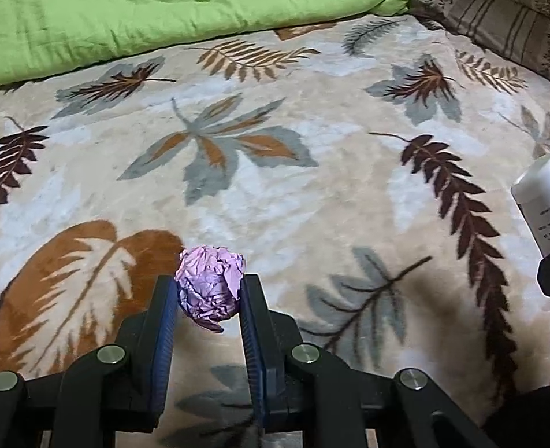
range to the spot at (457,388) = 6.1 inches
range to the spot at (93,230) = 8.5 inches
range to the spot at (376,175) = 10.1 inches
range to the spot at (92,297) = 7.0 inches
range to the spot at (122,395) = 2.7 inches
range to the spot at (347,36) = 19.2 inches
